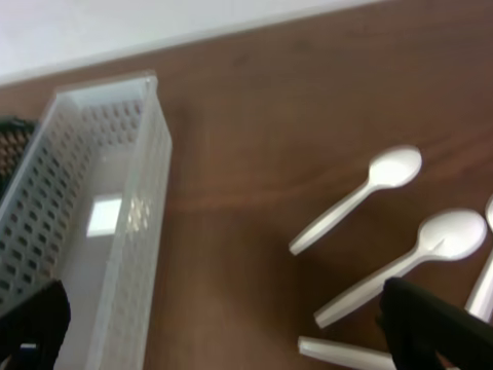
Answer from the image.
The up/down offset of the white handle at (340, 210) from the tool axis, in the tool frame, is 79 millimeters down.
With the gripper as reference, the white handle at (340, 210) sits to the right.
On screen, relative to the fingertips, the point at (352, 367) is lower.
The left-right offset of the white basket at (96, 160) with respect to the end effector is 155 millimeters left.
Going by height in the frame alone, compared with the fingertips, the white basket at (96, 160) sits higher.
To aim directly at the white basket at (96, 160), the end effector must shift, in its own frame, down.
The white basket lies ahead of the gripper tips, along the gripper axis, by 318 millimeters.
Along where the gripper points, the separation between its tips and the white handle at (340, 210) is 200 millimeters.
